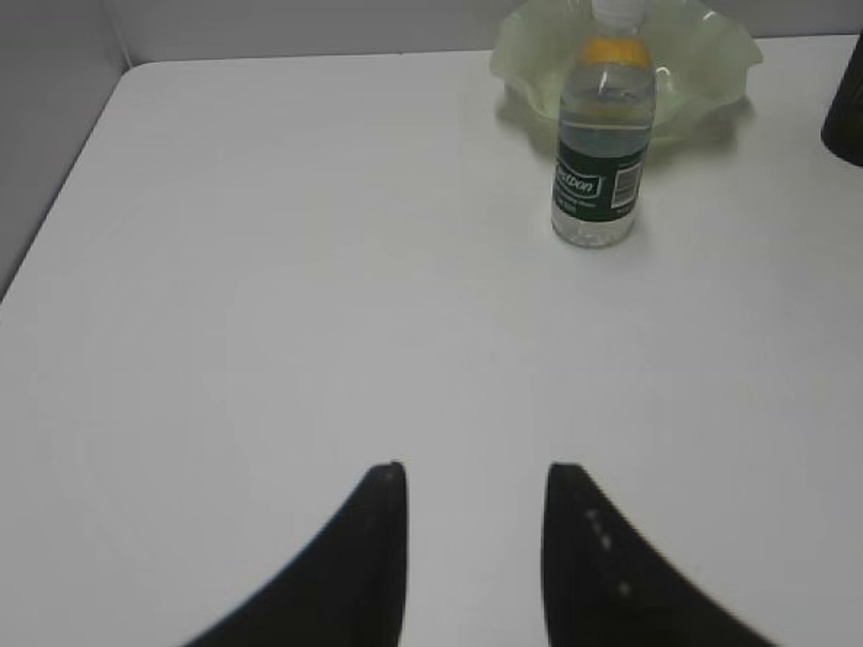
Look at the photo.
**Question:** How far forward is the bottle at 608,93, measured from the fingertips along where the gripper points (inches)? Round it. Leave out the unit.
**Answer:** 13

**Question:** If I want the jaws centered on the bottle at 608,93 vertically in the wrist view, how far up or down do I go (inches)? Round it.
**Answer:** up 2

**Question:** Does the bottle at 608,93 lie on the left-hand or right-hand side of the gripper?
**Answer:** right

